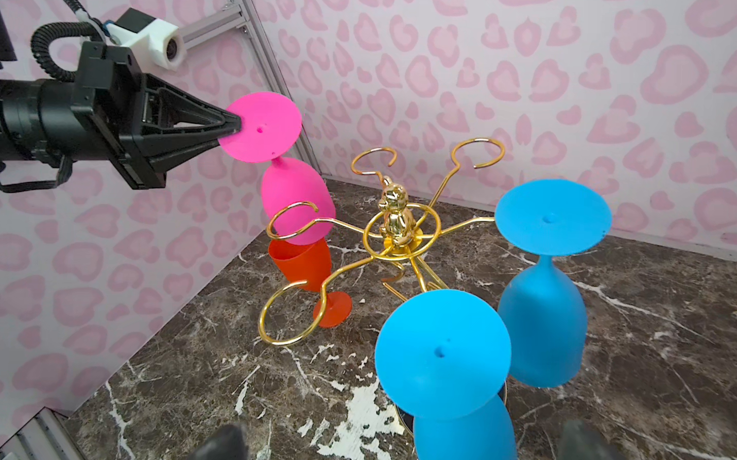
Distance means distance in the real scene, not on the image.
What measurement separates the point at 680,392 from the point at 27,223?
3.239 feet

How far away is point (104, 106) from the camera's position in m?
0.28

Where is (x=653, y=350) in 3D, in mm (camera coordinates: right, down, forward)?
(386, 151, 427)

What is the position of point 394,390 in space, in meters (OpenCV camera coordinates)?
(0.015, 0.081, 0.184)

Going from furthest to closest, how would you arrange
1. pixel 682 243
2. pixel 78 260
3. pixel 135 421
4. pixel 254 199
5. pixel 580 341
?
pixel 254 199 → pixel 78 260 → pixel 135 421 → pixel 682 243 → pixel 580 341

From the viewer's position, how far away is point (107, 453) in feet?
1.87

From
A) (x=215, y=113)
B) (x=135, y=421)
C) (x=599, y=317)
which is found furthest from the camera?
(x=135, y=421)

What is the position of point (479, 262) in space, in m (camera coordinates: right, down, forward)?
(0.208, 0.056, 0.620)

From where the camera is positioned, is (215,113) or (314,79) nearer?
(215,113)

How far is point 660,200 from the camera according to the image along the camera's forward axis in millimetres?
532

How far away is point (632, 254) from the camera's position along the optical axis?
53.5 centimetres

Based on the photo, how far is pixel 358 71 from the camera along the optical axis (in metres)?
0.74

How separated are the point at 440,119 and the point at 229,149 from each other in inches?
18.86

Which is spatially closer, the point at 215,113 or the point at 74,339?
the point at 215,113

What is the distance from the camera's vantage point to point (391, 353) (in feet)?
0.65

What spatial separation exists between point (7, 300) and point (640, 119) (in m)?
1.03

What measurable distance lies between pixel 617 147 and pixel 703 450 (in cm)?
39.9

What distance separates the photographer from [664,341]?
1.409ft

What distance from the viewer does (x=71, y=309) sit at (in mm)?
683

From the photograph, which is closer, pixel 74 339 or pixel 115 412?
pixel 115 412

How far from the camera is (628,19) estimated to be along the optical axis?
1.423 ft

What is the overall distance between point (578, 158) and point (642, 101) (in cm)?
12.1

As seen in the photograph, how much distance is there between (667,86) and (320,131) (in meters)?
0.72
